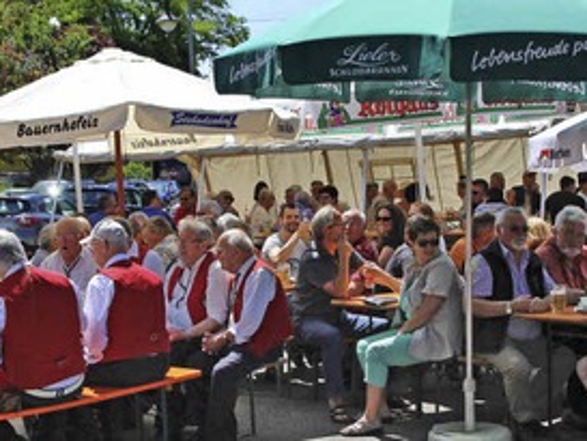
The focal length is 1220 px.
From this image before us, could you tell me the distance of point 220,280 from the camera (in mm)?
7497

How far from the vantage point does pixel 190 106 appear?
8.96 metres

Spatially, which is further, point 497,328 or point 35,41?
point 35,41

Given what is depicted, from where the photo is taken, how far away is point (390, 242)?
9906 millimetres

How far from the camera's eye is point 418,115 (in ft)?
45.7

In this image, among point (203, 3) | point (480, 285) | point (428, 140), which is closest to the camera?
point (480, 285)

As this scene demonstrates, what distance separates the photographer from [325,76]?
601 cm

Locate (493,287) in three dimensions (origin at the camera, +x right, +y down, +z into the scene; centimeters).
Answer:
(119, 40, 732)

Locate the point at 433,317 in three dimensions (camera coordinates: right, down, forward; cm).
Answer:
(82, 57, 716)

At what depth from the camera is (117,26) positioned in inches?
1713

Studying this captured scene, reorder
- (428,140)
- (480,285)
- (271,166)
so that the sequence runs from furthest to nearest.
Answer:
(271,166)
(428,140)
(480,285)

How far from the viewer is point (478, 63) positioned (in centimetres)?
571

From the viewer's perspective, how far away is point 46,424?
21.0ft

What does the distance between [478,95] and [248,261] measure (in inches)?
96.5

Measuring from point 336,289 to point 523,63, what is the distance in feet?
8.93

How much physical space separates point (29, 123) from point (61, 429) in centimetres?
322

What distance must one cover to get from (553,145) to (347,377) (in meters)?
2.66

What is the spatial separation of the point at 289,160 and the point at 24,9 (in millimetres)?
6844

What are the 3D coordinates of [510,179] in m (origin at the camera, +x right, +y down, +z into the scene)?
(4.03, -0.76, 22.77)

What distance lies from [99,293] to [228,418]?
1.20 metres

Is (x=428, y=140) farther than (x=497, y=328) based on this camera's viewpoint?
Yes

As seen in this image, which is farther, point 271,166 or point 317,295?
point 271,166

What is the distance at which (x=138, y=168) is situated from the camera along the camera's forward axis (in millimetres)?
42470
